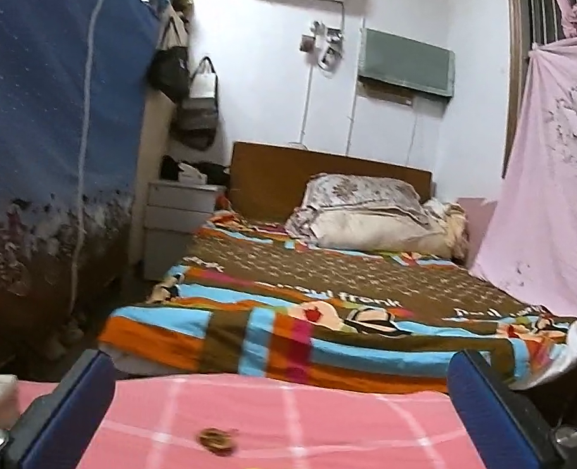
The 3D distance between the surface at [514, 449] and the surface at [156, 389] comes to 0.33 m.
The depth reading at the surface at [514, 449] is 0.07 m.
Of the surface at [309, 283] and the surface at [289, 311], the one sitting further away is the surface at [309, 283].
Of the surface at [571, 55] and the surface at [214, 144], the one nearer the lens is the surface at [571, 55].
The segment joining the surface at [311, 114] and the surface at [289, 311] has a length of 2.15 m.
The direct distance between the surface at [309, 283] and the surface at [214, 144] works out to 1.68 m.
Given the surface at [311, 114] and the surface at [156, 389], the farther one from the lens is the surface at [311, 114].
